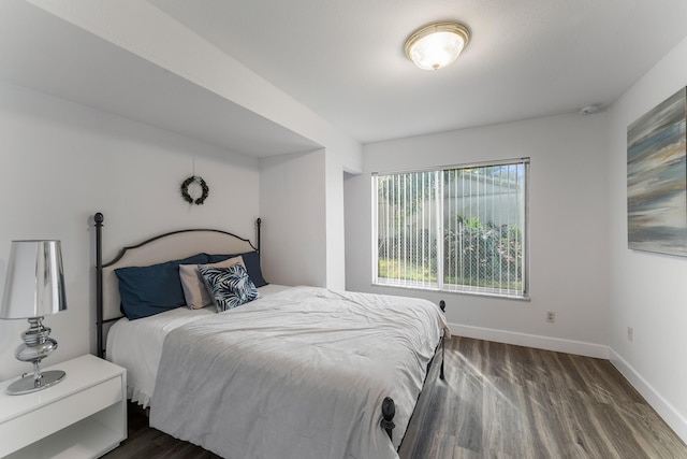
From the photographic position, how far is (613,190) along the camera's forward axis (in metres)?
2.84

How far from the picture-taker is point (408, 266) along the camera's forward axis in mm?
4012

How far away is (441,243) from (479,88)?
1857 mm

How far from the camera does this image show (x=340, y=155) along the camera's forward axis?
11.9ft

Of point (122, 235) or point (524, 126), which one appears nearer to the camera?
point (122, 235)

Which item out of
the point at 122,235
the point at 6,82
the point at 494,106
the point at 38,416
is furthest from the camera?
the point at 494,106

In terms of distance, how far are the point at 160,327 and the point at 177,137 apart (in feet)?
5.80

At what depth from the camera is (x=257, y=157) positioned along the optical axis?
3715 mm

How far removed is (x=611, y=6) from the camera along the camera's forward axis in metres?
1.61

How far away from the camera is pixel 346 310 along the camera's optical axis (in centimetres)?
229

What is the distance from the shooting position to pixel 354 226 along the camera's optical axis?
4.32 m

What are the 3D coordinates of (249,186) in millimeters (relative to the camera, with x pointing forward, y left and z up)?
(3607, 1160, 530)

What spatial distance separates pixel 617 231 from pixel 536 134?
1252 mm

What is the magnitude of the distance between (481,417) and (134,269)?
2.79 meters

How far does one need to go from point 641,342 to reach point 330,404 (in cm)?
274

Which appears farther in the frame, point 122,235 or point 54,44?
point 122,235

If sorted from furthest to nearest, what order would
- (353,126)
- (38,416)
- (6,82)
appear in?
(353,126) → (6,82) → (38,416)

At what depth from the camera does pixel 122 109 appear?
221 cm

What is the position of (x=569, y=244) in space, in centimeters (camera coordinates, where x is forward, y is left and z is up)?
(312, -241, -16)

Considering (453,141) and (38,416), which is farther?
(453,141)

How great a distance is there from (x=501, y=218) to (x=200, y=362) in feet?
10.9

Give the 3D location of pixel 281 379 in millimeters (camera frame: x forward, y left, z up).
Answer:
(1401, 296, -721)

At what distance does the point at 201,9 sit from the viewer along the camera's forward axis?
1621 mm
